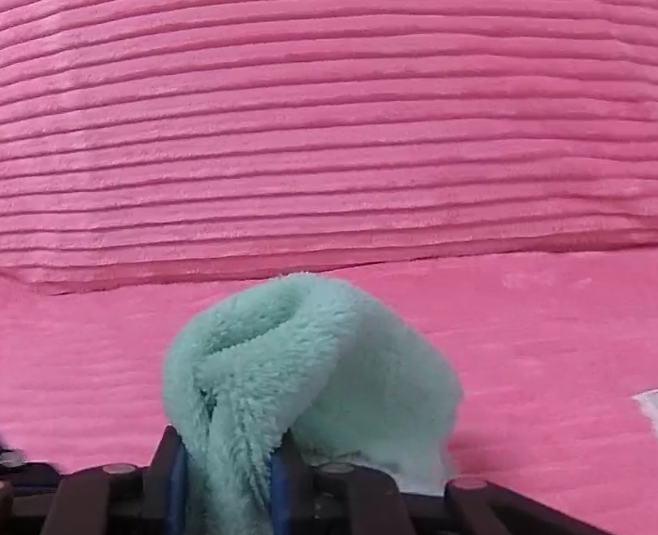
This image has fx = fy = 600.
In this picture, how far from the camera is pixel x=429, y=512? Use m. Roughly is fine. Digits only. 0.09
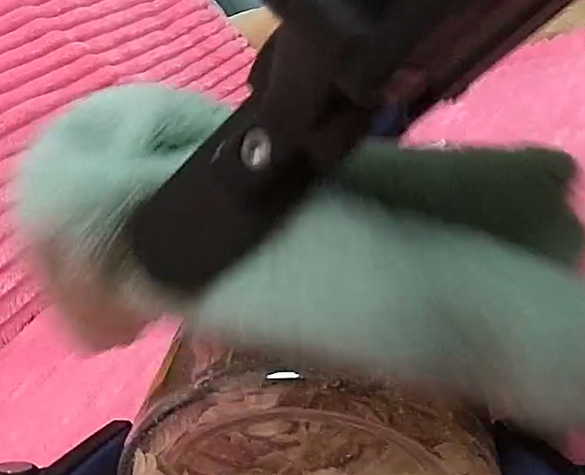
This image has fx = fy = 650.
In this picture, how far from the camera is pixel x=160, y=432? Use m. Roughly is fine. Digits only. 0.11
